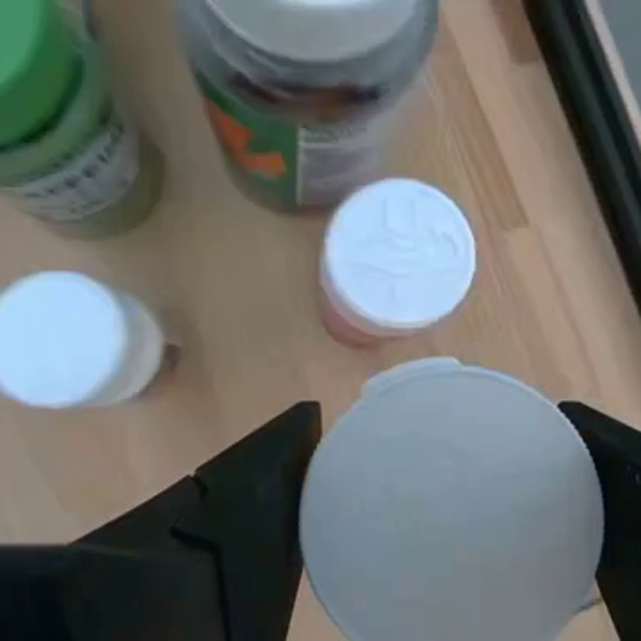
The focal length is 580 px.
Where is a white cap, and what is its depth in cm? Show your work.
Pixel: (396, 255)
Endpoints: (319, 260), (476, 260)
Size in pixels = 476 - 319 = 157 px
Physical size ≈ 3.9 cm
Distance from the camera = focal length × physical size / size in pixels = 580 × 3.9 / 157 = 14.4 cm
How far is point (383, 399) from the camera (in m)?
0.093
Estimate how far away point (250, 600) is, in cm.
6.8
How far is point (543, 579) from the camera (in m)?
0.090
